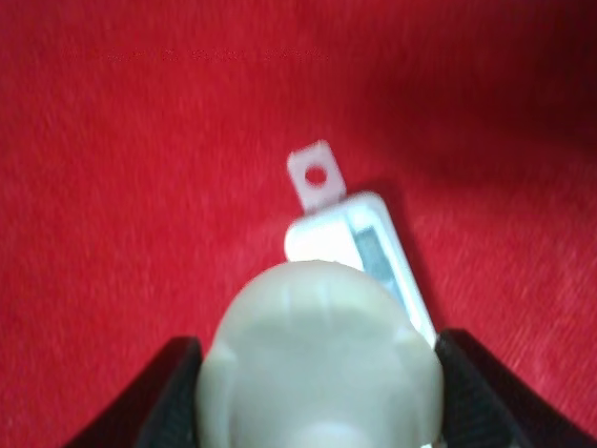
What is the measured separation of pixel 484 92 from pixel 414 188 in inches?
1.55

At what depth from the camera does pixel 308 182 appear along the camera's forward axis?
8.83 inches

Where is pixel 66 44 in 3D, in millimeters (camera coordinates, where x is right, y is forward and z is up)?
(-78, 218, 61)

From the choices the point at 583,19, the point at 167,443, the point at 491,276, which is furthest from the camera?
the point at 491,276

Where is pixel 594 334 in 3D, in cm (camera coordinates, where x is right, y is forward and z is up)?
(10.6, 23.1, -4.0)

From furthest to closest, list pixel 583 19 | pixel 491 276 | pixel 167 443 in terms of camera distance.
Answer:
pixel 491 276 > pixel 583 19 > pixel 167 443

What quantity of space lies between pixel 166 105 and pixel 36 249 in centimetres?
7.2

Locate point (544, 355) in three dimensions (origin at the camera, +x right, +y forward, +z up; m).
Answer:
(0.090, 0.233, -0.048)

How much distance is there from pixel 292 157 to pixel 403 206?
1.68 inches

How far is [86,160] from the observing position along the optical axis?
226 millimetres

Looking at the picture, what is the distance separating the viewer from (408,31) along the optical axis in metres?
0.211

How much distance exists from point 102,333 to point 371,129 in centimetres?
12.5

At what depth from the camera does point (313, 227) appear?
0.729 feet

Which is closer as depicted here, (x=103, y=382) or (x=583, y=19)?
(x=583, y=19)

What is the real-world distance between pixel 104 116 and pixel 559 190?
0.522 ft

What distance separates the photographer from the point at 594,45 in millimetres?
209

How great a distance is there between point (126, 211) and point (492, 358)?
6.16 inches

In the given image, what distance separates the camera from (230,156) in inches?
8.79

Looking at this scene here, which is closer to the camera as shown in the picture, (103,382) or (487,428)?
(487,428)

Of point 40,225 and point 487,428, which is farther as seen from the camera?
point 40,225

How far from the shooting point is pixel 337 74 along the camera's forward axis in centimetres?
21.5

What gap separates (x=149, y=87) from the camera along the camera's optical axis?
0.219 meters

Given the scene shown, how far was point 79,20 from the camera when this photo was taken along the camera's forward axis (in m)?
0.215
